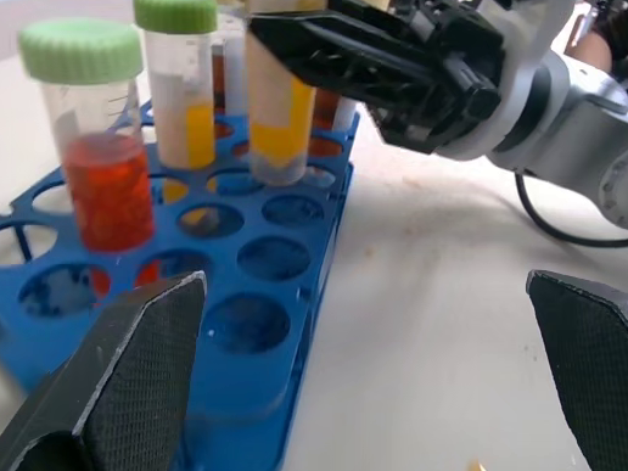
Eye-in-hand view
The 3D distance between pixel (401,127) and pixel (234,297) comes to 106 mm.
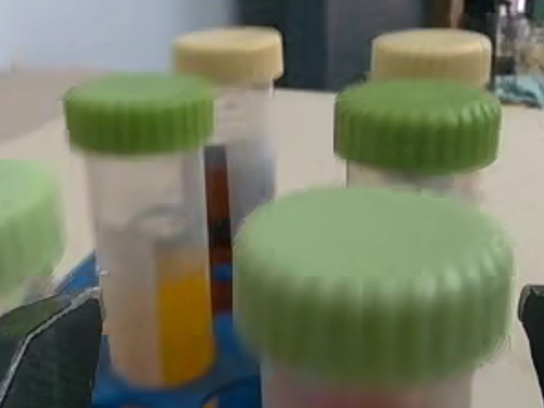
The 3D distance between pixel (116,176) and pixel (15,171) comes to 47 mm.
